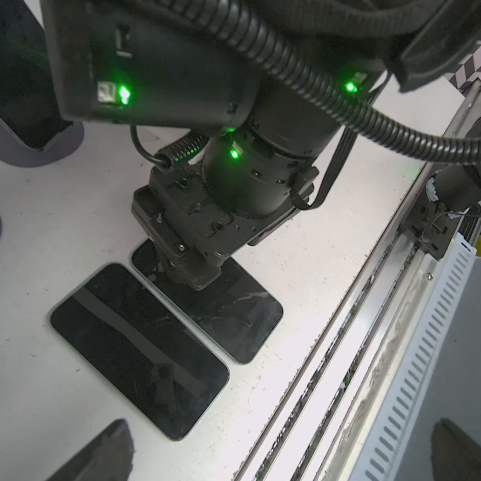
Determine if the phone at x=112, y=321 is positioned left of the end effector. Yes or no?
Yes.
Approach-axis distance from fingertips to the phone at x=112, y=321, please.
About 157 mm.
